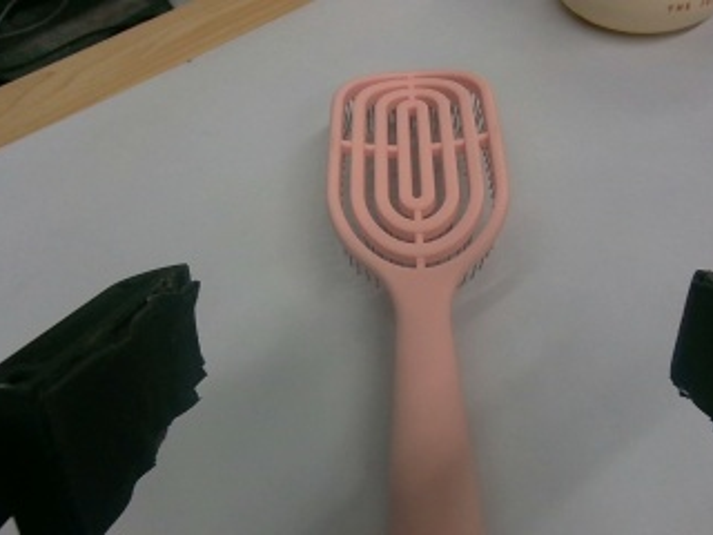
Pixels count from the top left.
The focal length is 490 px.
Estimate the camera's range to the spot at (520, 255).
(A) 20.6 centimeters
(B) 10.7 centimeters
A
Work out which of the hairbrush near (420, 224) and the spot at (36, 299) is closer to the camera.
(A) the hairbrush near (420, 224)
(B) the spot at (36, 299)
A
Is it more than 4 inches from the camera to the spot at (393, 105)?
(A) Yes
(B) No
A
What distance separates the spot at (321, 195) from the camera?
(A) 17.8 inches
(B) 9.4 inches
B
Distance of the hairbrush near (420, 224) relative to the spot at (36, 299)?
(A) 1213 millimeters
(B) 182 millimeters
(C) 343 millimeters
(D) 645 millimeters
B
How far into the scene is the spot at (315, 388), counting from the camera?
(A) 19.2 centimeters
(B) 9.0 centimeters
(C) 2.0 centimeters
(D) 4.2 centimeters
A
